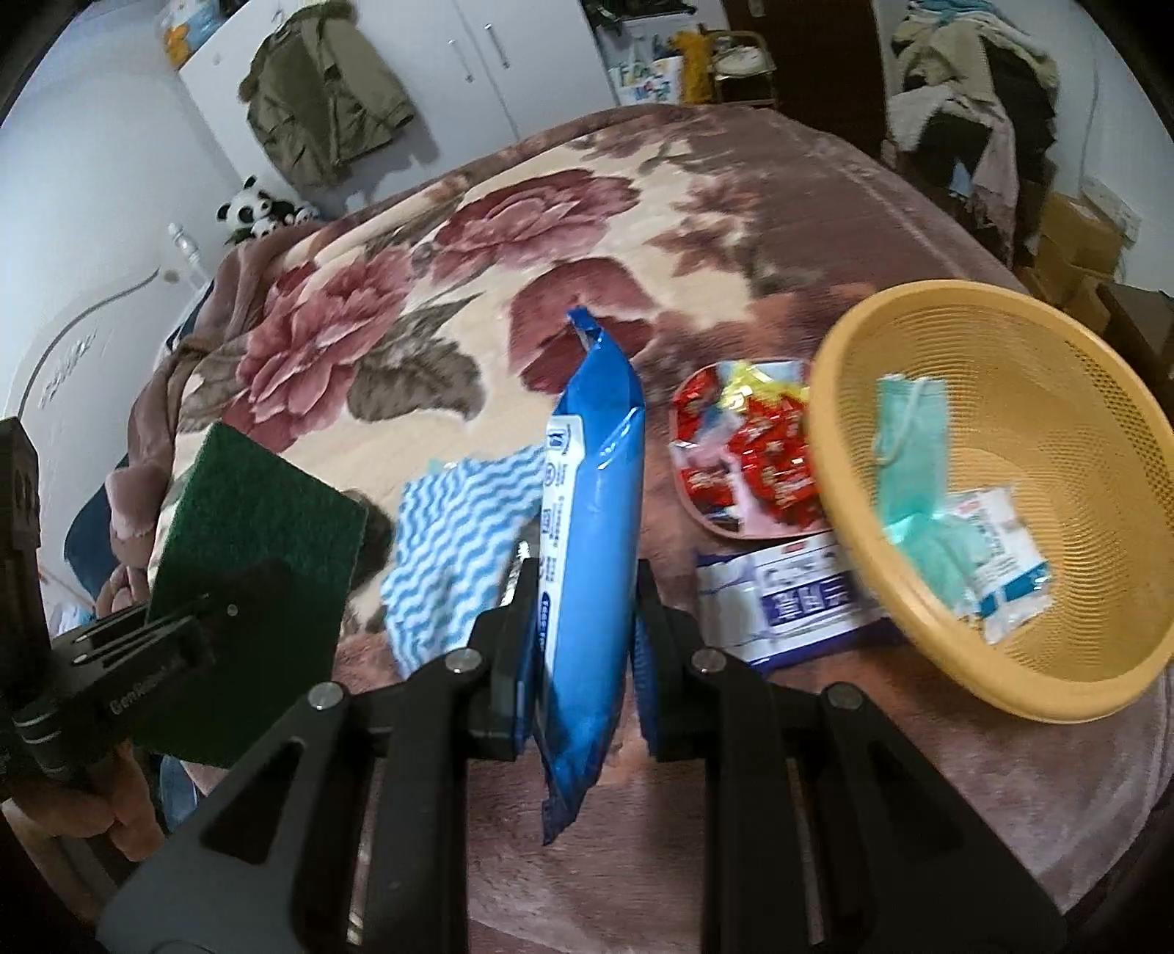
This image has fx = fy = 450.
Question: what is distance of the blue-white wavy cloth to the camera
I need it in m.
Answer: 0.303 m

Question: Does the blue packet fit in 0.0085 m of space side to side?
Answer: no

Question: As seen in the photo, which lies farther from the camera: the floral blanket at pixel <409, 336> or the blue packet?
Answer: the floral blanket

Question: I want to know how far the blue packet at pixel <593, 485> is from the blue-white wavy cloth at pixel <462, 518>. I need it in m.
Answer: 0.228 m

